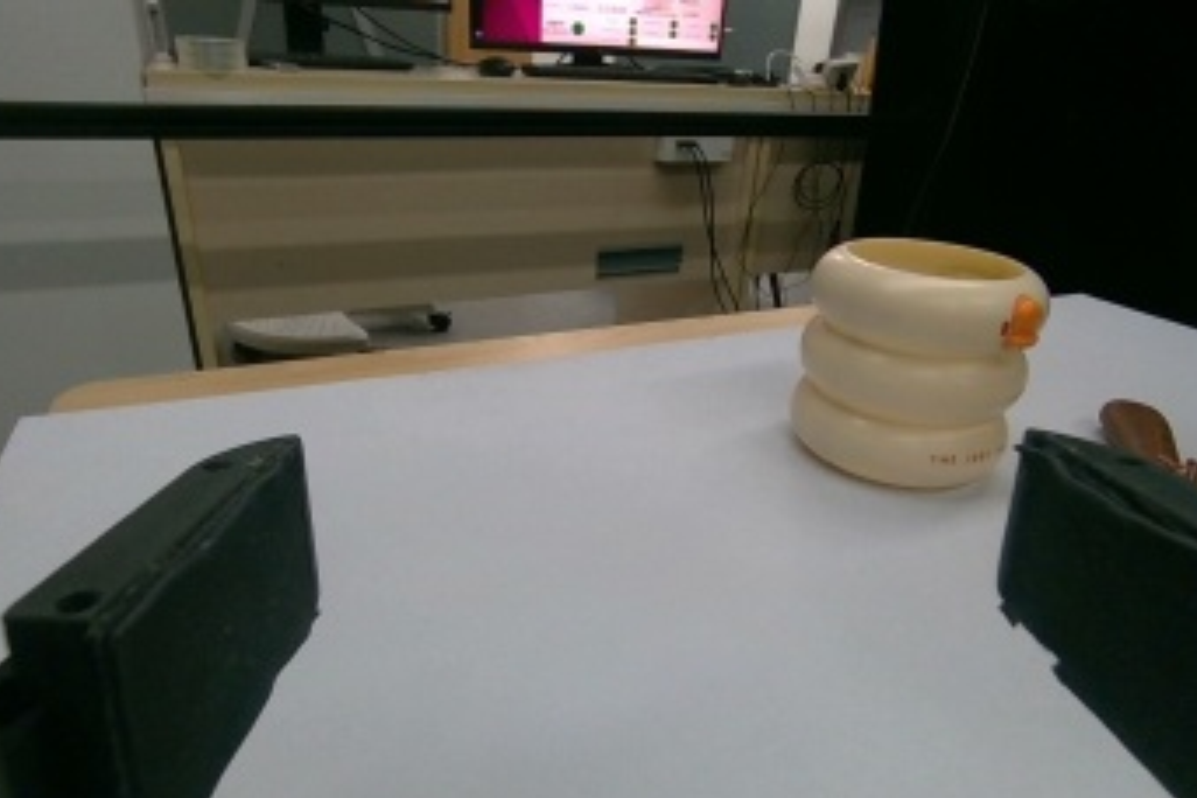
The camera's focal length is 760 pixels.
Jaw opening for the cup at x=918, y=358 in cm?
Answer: 10.0 cm
